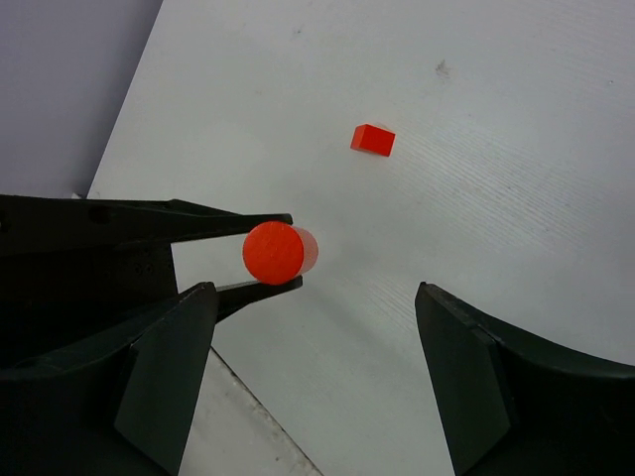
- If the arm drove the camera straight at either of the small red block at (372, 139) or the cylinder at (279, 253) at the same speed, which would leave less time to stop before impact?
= the cylinder
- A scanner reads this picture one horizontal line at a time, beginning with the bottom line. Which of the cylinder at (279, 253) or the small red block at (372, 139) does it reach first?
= the cylinder
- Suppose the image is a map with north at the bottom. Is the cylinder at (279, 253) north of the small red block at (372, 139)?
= yes
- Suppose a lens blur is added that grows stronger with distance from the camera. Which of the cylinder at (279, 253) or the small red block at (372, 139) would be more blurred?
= the small red block
